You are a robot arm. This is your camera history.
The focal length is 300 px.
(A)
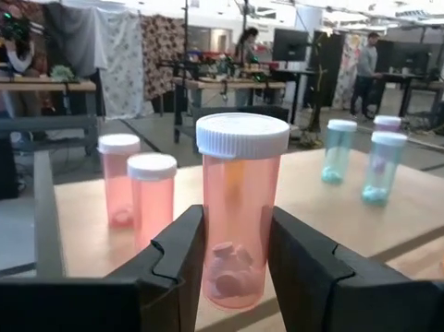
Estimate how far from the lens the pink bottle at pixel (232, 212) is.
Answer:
0.09 m
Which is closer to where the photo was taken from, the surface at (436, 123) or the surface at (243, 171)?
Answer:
The surface at (243, 171)
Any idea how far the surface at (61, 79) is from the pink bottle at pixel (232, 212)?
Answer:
2.65 m
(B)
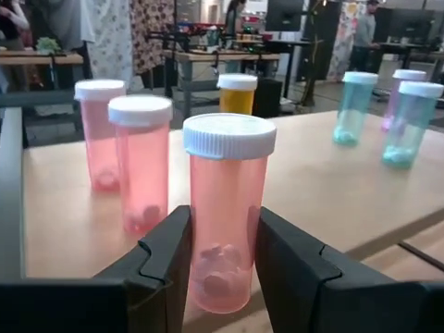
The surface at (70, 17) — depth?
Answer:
3.49 m
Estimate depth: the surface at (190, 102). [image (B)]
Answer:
3.12 m
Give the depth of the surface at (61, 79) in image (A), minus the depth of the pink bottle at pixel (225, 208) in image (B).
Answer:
2.22 m
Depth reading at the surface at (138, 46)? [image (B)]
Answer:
4.02 m
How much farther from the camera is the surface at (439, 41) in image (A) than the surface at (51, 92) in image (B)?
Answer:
2.46 m
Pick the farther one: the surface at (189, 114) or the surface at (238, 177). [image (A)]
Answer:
The surface at (189, 114)
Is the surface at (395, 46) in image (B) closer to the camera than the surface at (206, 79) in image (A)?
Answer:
No
